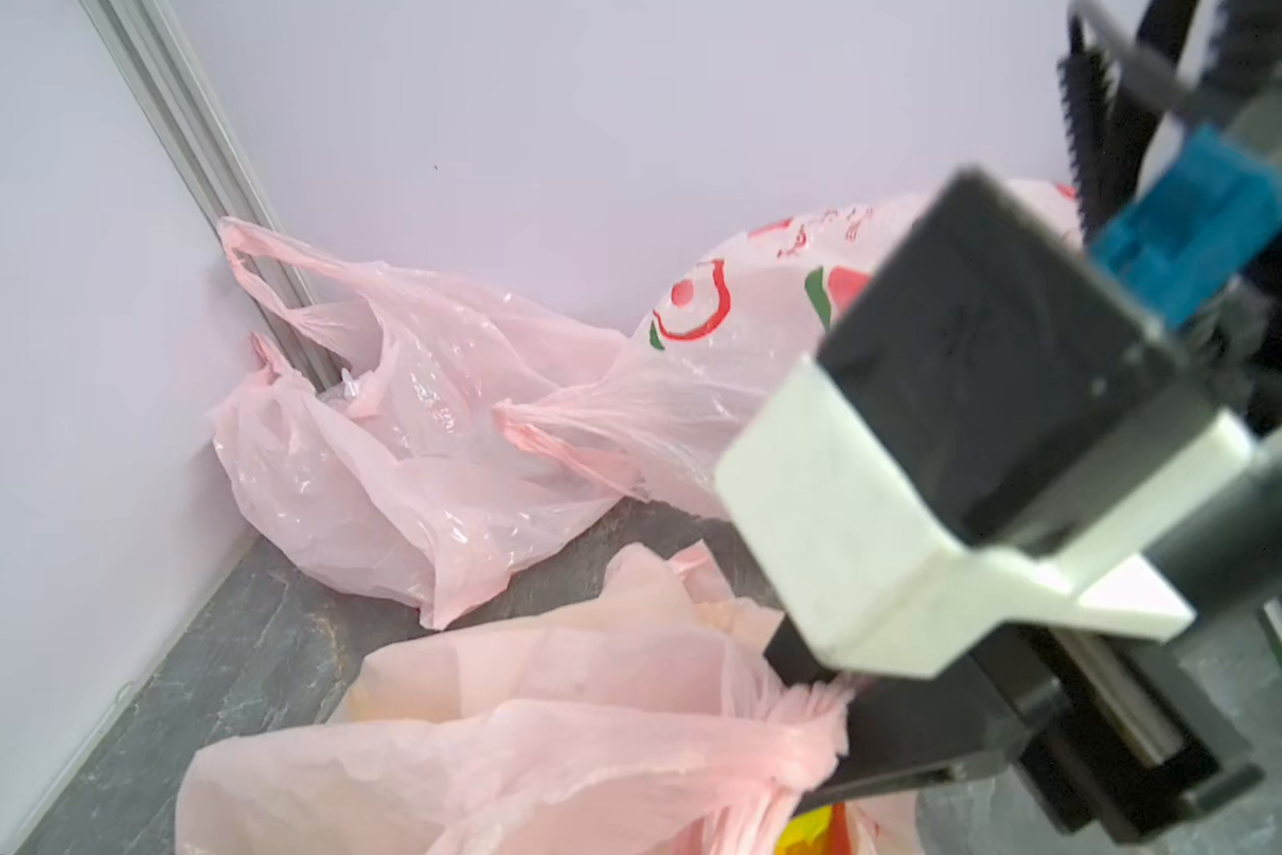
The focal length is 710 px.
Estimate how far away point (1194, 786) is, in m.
0.125
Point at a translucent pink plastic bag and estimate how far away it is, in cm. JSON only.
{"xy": [381, 479], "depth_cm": 43.2}
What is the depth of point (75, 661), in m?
0.489
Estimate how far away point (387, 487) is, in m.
0.427
